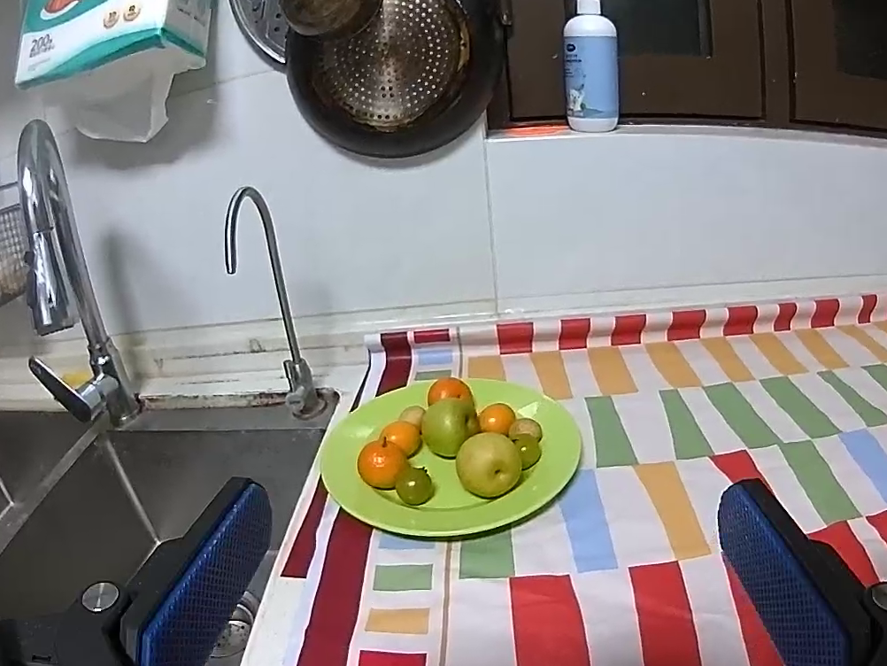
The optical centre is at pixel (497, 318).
**Write the position of the green apple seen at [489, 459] relative to the camera as x, y, z, in cm, using the axes x forward, y left, z up.**
(39.0, 0.4, -9.6)

**Give me the signed offset of the soap bottle from the camera along each of the axes x forward, y left, z up, in cm.**
(52.2, -10.5, 31.1)

